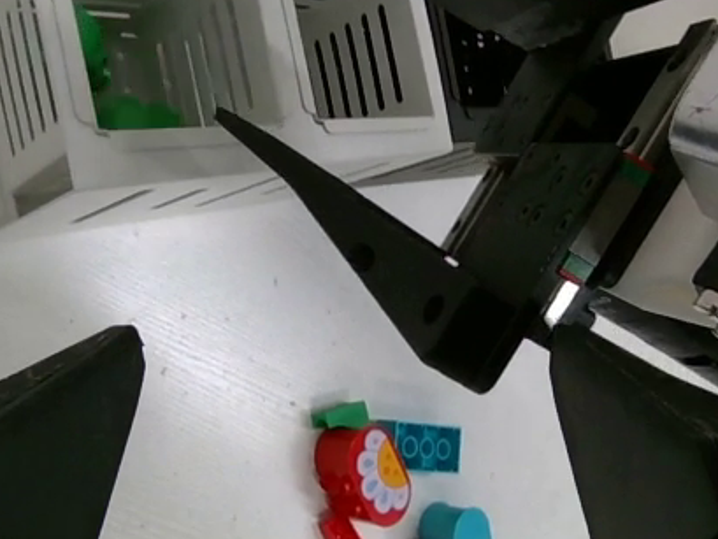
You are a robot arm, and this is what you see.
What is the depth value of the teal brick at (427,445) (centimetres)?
Depth: 45.8 centimetres.

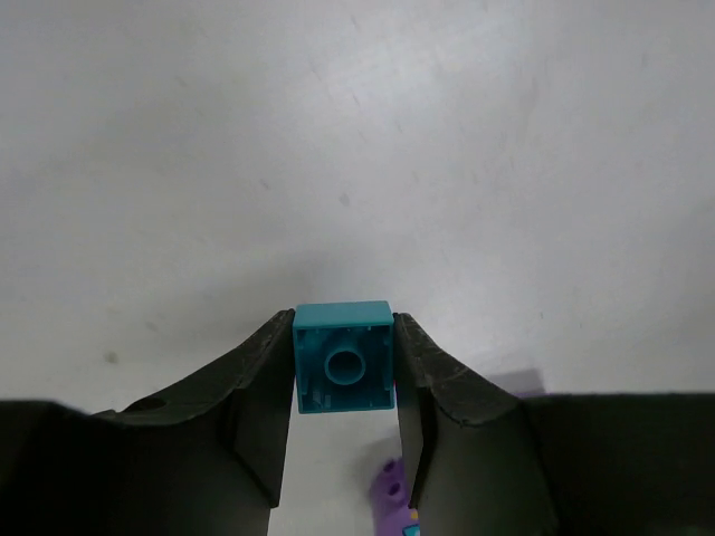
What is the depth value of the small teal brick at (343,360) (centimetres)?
Depth: 13.9 centimetres.

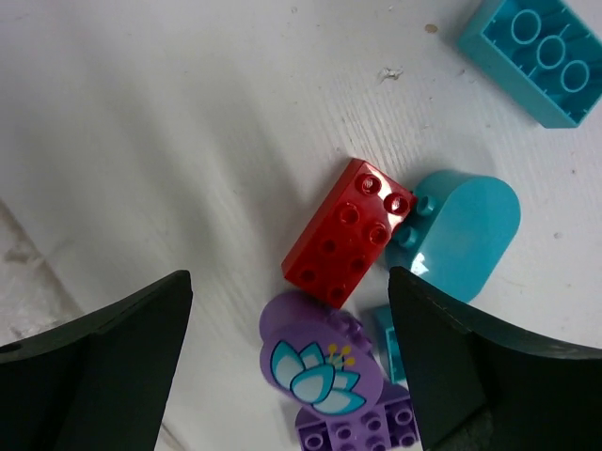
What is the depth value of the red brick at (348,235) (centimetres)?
Depth: 16.6 centimetres.

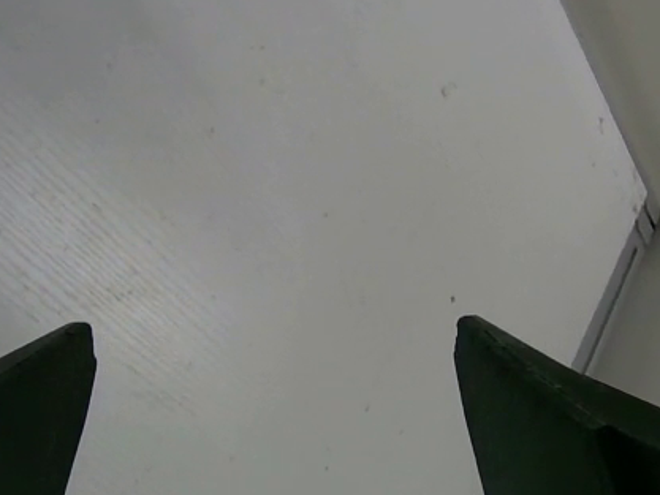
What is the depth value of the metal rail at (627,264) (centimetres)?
Depth: 65.8 centimetres.

